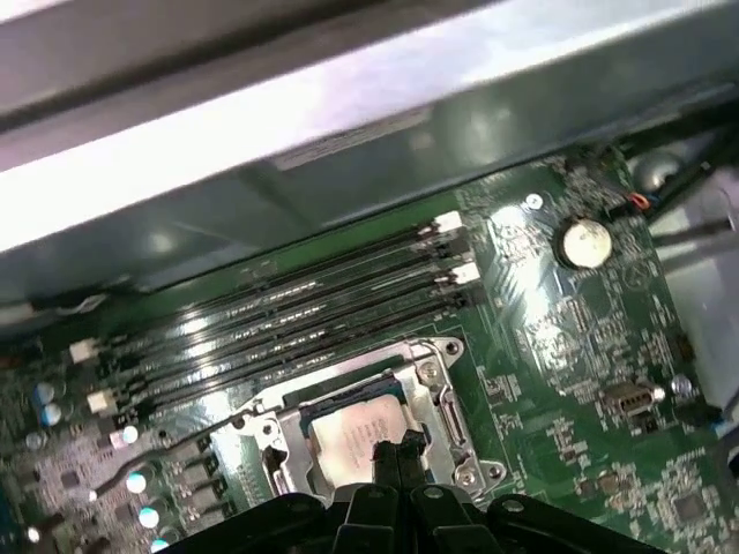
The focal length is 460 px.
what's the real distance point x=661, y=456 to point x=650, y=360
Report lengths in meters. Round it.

Approximately 0.04 m.

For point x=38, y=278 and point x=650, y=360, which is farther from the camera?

Point x=650, y=360 is the more distant one.

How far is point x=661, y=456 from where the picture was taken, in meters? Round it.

0.20 m from the camera.

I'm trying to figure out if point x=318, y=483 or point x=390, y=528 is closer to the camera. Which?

Point x=390, y=528 is closest.

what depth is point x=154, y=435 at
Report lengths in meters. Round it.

Maybe 0.19 m.

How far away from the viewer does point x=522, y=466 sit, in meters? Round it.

The depth is 0.20 m.

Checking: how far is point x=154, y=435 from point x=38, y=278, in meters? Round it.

Just about 0.10 m.

